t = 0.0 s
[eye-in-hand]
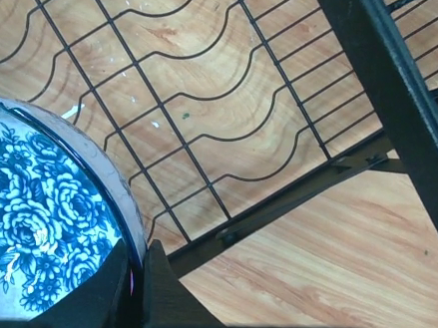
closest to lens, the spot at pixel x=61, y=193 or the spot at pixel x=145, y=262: The spot at pixel x=145, y=262.
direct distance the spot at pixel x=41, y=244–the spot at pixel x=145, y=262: 8 cm.
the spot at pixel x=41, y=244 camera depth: 18 cm.
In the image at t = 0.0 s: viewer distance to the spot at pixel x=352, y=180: 37 cm.
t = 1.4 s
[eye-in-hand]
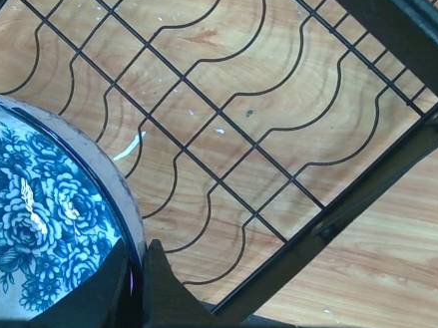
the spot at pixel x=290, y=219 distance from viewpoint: 33 cm.
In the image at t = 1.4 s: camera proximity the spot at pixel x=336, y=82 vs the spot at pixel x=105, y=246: The spot at pixel x=105, y=246.
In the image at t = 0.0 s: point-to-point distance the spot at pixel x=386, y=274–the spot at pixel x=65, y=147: 33 cm.
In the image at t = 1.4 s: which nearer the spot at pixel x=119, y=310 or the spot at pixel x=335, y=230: The spot at pixel x=119, y=310.
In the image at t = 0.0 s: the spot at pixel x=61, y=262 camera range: 18 cm.
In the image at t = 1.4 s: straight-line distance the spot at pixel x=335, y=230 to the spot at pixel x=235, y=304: 9 cm.
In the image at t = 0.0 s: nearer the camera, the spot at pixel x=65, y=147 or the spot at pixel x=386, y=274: The spot at pixel x=65, y=147.
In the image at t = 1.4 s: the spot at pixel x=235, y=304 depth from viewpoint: 31 cm.
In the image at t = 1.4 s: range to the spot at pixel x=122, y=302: 9 cm.
